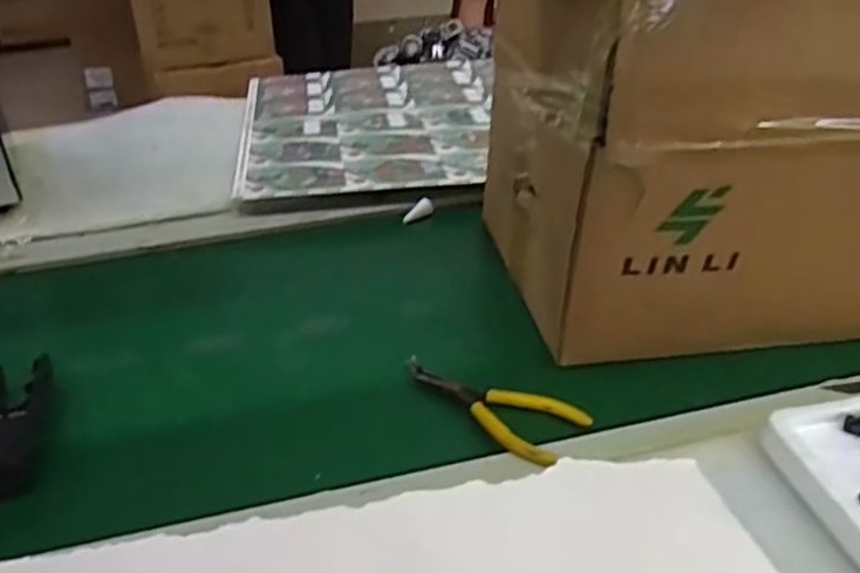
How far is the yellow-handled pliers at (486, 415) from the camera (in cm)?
45.5
